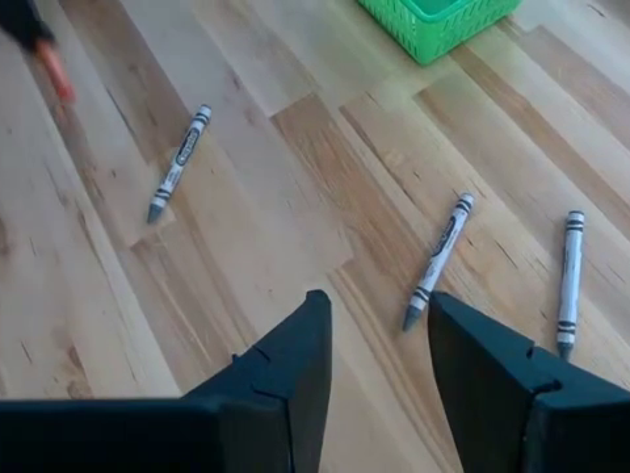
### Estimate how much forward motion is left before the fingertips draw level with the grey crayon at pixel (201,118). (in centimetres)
21.4 centimetres

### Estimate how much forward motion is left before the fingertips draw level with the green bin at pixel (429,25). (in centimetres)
18.5 centimetres

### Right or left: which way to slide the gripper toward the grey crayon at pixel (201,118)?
left

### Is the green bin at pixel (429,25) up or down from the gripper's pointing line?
up

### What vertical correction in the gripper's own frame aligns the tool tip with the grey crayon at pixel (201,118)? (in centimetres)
up: 2.8 centimetres

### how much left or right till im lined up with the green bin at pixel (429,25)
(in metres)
right: 0.039 metres

